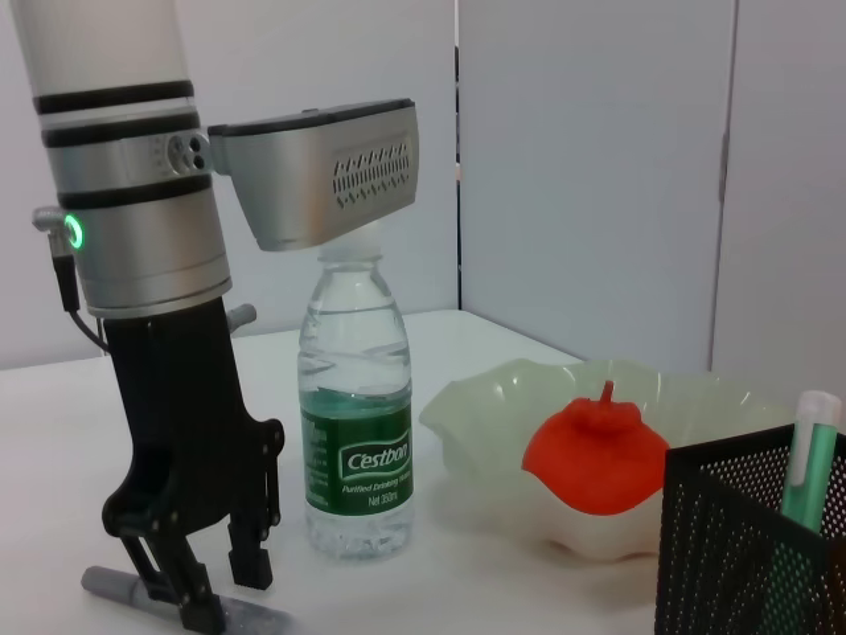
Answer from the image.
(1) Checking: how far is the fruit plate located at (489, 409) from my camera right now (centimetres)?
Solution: It's roughly 53.5 cm from the lens.
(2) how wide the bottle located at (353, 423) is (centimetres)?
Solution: I'd say 5.7 cm.
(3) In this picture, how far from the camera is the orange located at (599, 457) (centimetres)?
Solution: The orange located at (599, 457) sits about 42.8 cm away.
